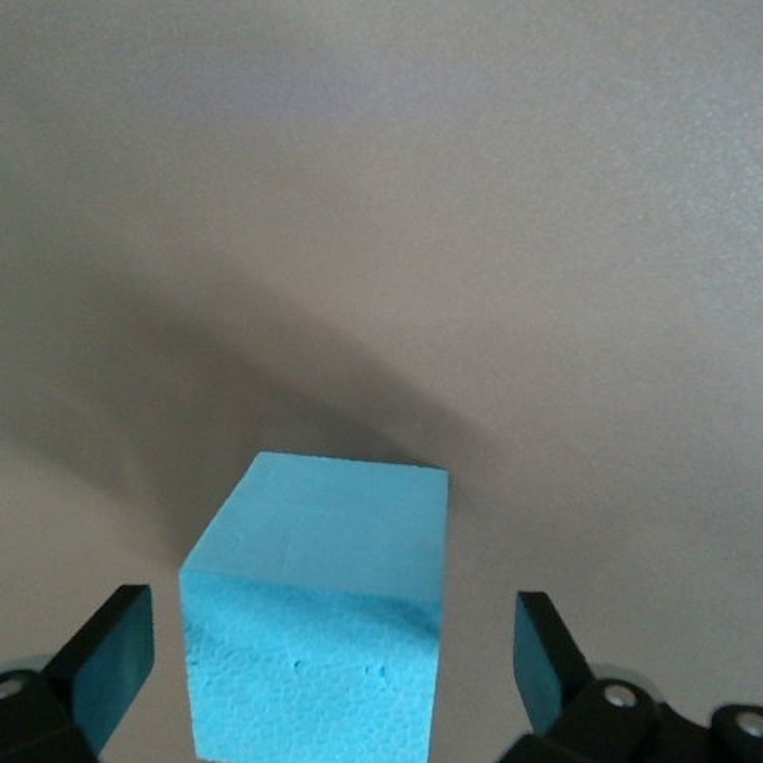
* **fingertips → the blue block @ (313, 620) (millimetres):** 41
